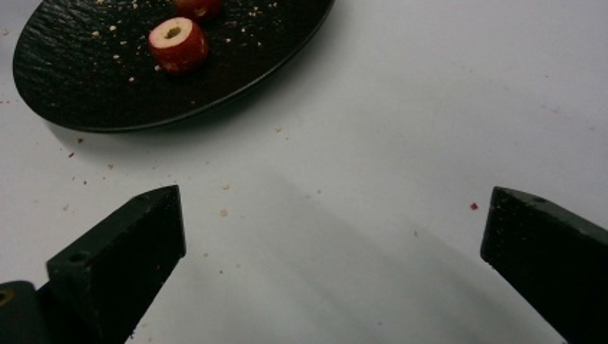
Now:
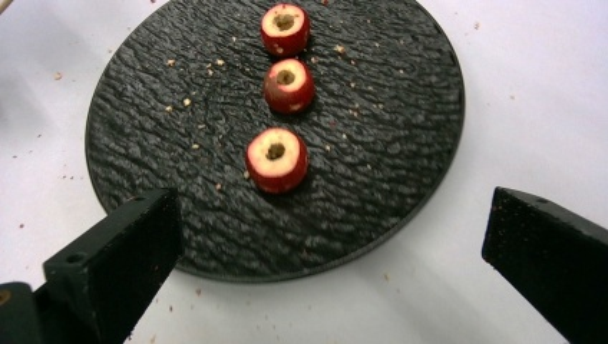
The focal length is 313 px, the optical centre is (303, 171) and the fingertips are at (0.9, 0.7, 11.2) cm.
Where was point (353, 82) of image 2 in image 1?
out of view
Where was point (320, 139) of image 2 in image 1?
[223, 36]
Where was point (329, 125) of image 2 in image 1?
[231, 26]
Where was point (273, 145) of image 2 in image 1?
[172, 29]
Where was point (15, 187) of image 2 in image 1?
out of view
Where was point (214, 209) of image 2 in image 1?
[116, 80]
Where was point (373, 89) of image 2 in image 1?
out of view
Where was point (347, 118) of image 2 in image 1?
[247, 19]
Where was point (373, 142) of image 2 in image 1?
[265, 29]
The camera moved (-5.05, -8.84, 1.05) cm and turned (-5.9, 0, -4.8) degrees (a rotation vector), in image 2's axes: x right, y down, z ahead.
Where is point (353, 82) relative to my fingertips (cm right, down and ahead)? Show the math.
Match in image 1: out of view, so can't triangulate
Estimated depth: about 18.1 cm
Right of the camera = (x - centre x) * depth / focal length = (353 - 303) * 18.1 / 313 = 2.9 cm
Down from the camera = (y - centre y) * depth / focal length = (82 - 171) * 18.1 / 313 = -5.1 cm
Offset = (right, down, depth) - fingertips = (2.9, -5.1, 18.1) - (0.9, 0.7, 11.2) = (2.0, -5.8, 6.9) cm
Is that point where the fingertips would close? no
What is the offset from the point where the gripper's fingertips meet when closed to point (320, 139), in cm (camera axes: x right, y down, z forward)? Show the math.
Match in image 1: (223, 36)
Lens distortion: small
Without the rotation = (223, 36) rotated by (5.9, 0, 4.8) degrees = (232, -11)
Disparity in y = -11 - 139 = -150 px
Pixels from centre = -11 - 171 = -182 px
Depth = (focal length * move down - pixels from centre * move ahead) / disparity = (313 * (-8.84) - (-182) * 1.05) / (-150) = (-2766.92 - (-191.1)) / (-150) = -2575.82 / (-150) = 17.2 cm
Right of the camera = (x - centre x) * depth / focal length = (320 - 303) * 17.2 / 313 = 0.9 cm
Down from the camera = (y - centre y) * depth / focal length = (139 - 171) * 17.2 / 313 = -1.8 cm
Offset = (right, down, depth) - fingertips = (0.9, -1.8, 17.2) - (0.9, 0.7, 11.2) = (0.0, -2.5, 6.0) cm
Is that point where the fingertips would close? no
